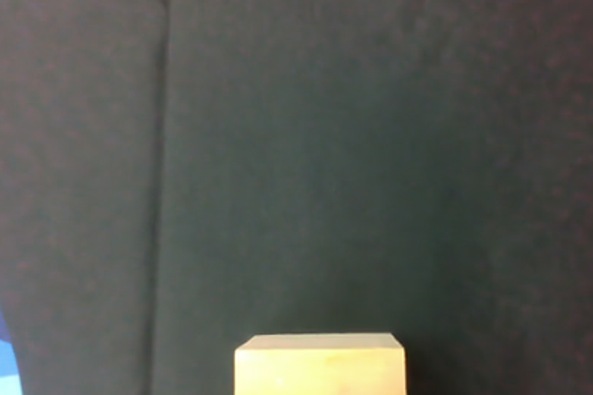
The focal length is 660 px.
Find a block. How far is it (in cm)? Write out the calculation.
Pixel: (319, 379)
Edge pixels: (235, 387), (405, 382)
Size in the image = sqrt((405 - 235)^2 + (387 - 382)^2) = 170 px
Actual size: about 5.3 cm
Depth = focal length * actual size / size in the image = 660 * 5.3 / 170 = 20.6 cm
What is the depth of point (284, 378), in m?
0.197
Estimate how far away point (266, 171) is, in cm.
30.0
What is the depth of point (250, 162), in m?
0.301
